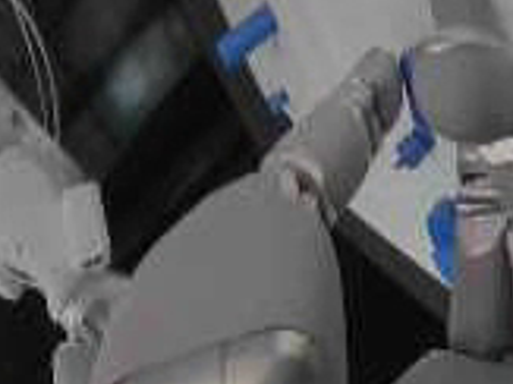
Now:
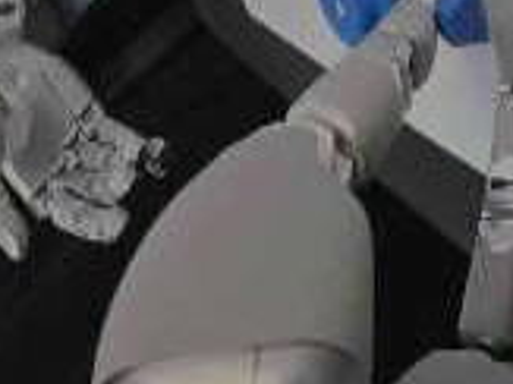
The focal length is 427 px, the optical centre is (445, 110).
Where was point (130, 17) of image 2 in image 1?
[182, 140]
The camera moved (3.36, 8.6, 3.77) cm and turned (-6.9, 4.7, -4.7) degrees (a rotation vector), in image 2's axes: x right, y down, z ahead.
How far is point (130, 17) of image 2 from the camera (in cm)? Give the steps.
Match in image 1: (182, 140)
Lens distortion: too large to triangulate
Estimated depth ≈ 102.4 cm
